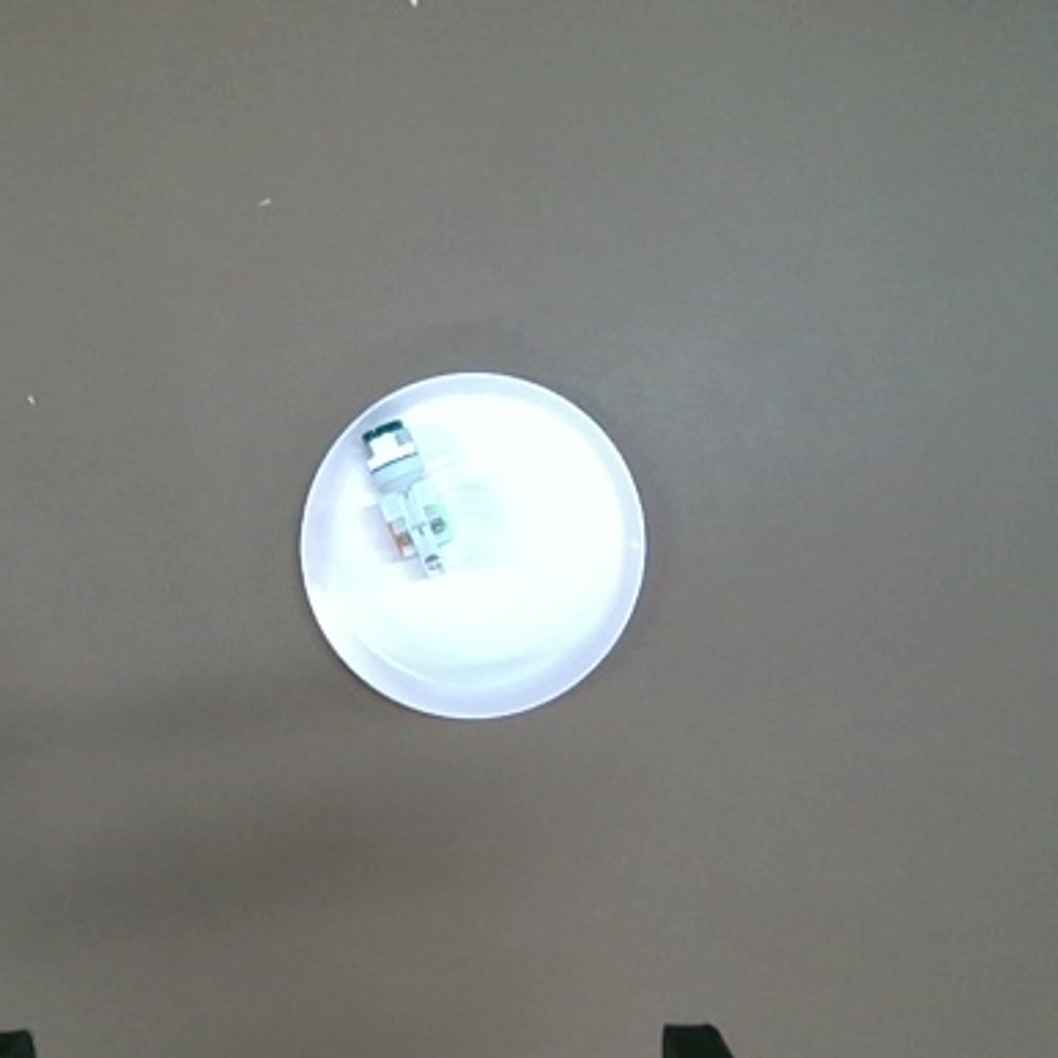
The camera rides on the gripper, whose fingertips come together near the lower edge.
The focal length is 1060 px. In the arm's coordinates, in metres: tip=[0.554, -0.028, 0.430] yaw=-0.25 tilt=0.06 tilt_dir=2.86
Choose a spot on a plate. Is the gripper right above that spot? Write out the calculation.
Plate: at (489, 637)
Where the gripper would land: (441, 681)
Gap right in the picture ≈ 0.027 m
Gap up in the picture ≈ 0.024 m
Picture right, in the arm's axes = (cos(yaw), sin(yaw)) = (cos(-0.25), sin(-0.25)) = (0.969, -0.247)
Picture up, in the arm's axes = (-sin(yaw), cos(yaw)) = (0.247, 0.969)
Move = gap right · picture right + gap up · picture up = 0.027 · (0.969, -0.247) + 0.024 · (0.247, 0.969) = (0.032, 0.017) m
Target = tip + move = (0.554, -0.028) + (0.032, 0.017) = (0.586, -0.011) m
Length of the move = √(0.032² + 0.017²) = 0.036 m
Lined up (within 0.02 m)? 0.036 ≥ 0.02, so no
